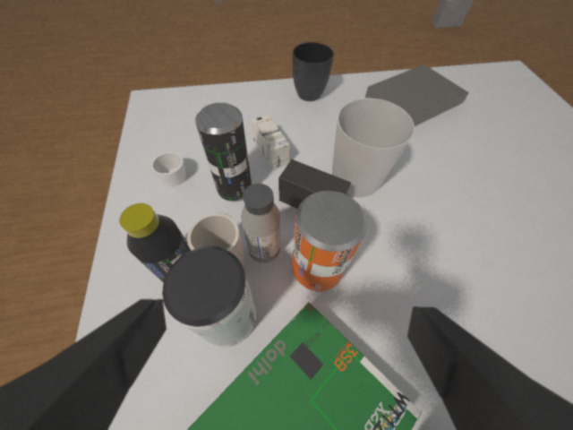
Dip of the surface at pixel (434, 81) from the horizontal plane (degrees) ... 0
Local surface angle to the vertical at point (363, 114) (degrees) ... 4
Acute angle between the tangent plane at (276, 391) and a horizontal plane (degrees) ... 0
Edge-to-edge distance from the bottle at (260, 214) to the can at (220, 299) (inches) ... 1.6
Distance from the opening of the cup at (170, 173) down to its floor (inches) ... 1.2
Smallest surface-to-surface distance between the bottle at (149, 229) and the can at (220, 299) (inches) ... 1.4
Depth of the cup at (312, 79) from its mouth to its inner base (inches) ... 3.1
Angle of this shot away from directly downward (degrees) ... 32
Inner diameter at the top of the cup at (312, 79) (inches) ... 2.7
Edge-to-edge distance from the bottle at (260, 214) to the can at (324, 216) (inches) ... 0.8
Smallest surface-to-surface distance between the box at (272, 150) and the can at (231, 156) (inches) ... 1.6
